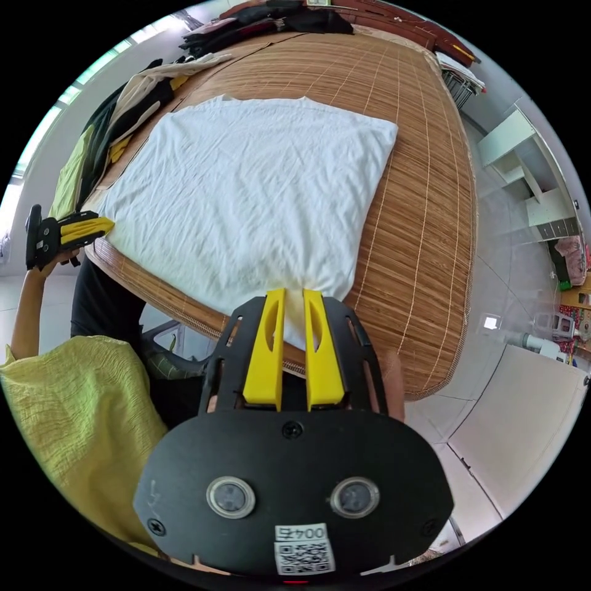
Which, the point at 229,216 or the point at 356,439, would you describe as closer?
the point at 356,439

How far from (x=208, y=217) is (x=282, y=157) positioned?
142mm

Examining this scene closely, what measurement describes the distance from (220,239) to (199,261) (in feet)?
0.125

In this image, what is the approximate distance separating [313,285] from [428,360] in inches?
7.41

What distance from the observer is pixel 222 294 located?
0.612ft

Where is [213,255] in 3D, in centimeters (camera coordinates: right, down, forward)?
(-10.2, -5.4, 19.1)

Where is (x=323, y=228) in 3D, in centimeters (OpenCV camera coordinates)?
(3.0, -8.2, 18.6)

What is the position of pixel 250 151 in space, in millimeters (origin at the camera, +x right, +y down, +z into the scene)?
(-74, -235, 206)

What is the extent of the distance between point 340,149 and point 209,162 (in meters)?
0.211

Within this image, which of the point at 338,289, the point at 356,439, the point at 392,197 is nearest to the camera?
the point at 356,439

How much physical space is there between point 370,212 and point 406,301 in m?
0.129

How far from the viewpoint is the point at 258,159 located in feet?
0.674

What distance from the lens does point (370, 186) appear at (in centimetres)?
19.7

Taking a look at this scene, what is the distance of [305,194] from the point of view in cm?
19.5

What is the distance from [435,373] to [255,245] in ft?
0.961

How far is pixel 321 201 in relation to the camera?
0.627 ft

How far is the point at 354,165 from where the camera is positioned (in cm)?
19.1

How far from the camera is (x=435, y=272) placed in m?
0.196

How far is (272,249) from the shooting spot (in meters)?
0.180

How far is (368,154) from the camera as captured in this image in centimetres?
19.1

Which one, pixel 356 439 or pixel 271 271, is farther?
pixel 271 271

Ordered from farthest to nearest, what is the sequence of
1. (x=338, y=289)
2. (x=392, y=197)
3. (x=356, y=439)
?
1. (x=392, y=197)
2. (x=338, y=289)
3. (x=356, y=439)
